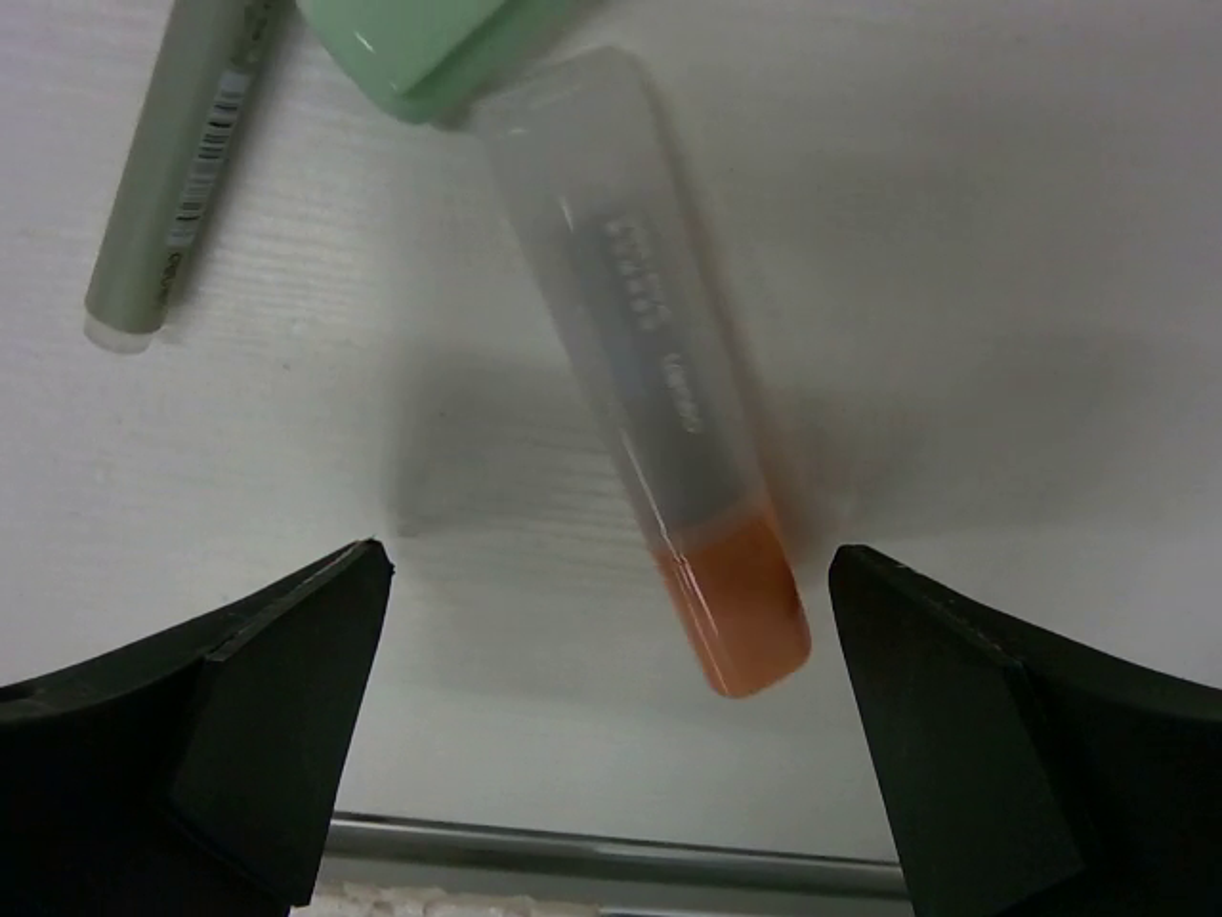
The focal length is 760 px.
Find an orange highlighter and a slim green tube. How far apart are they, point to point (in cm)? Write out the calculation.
Orange highlighter: pixel (569, 134), depth ≈ 11.1 cm
Slim green tube: pixel (214, 46), depth ≈ 10.3 cm
Gap across the image ≈ 5.0 cm
Depth gap = 11.1 − 10.3 = 0.8 cm
Straight-line distance = √(gap across the image² + depth gap²) = √(5.0² + 0.8²) = 5.1 cm
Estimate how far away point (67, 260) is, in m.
0.123
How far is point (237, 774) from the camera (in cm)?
9.3
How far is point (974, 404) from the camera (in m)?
0.137
